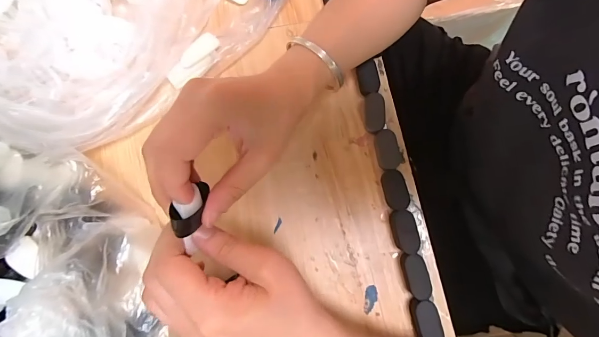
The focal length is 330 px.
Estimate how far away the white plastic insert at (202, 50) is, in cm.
33.5
